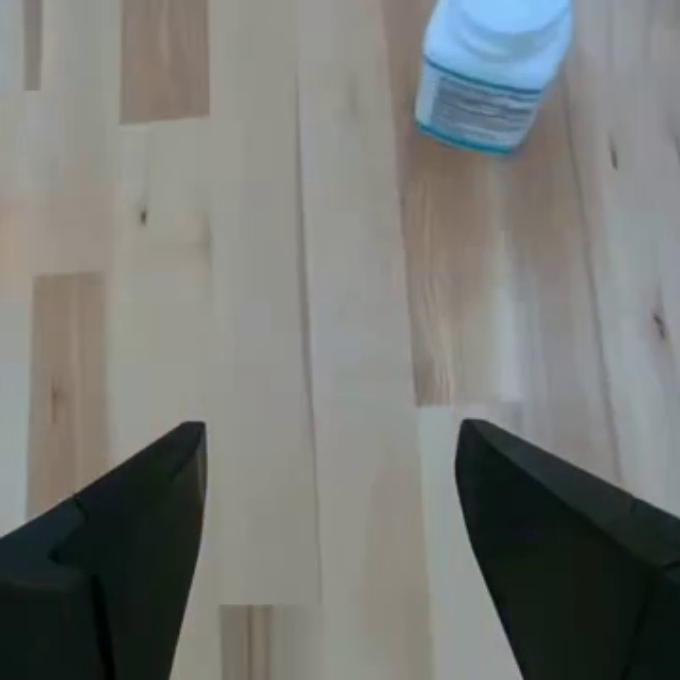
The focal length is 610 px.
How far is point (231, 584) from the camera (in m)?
0.26
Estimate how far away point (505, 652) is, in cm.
24.2
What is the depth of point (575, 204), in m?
0.27
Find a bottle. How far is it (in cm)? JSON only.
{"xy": [499, 40], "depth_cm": 20.2}
